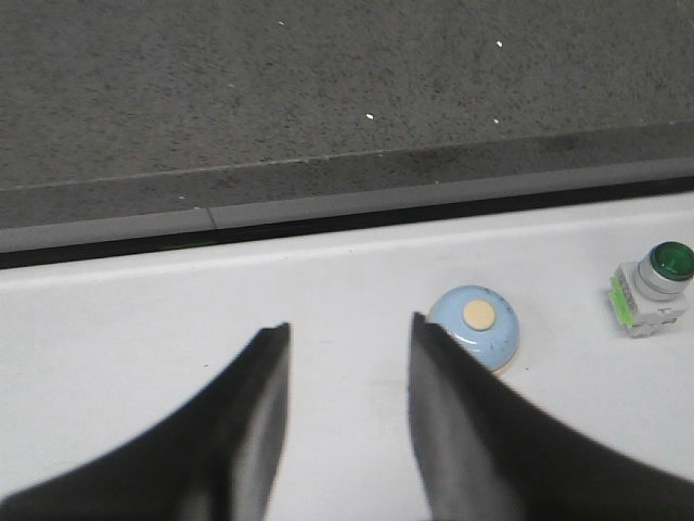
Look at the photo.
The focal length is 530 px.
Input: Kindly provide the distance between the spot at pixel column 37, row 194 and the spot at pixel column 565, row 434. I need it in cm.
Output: 35.8 cm
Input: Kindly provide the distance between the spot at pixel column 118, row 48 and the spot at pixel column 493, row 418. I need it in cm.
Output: 42.9 cm
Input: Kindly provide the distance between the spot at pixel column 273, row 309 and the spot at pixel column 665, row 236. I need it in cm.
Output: 29.9 cm
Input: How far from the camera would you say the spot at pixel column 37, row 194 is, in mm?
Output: 344 mm
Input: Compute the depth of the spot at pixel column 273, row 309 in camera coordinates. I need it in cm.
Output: 38.9 cm
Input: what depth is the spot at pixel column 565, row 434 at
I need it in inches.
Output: 2.9 in
